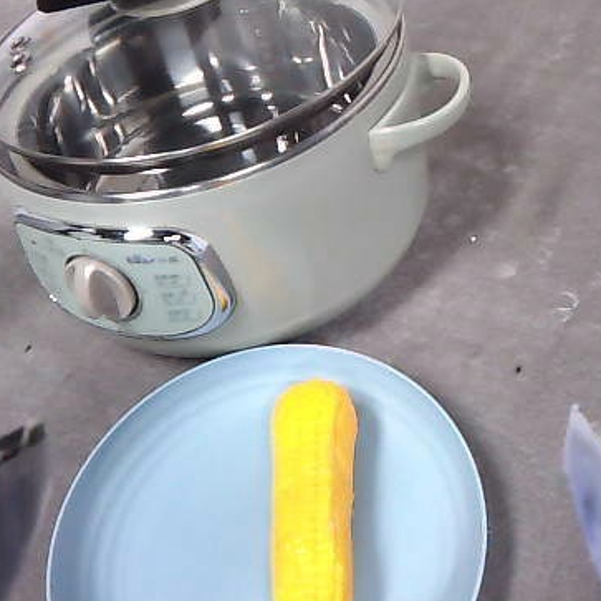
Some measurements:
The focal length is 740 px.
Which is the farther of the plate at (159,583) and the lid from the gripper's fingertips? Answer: lid
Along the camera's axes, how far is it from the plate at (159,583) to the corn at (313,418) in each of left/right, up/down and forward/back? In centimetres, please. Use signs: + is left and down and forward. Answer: -7.1, -7.4, +1.0
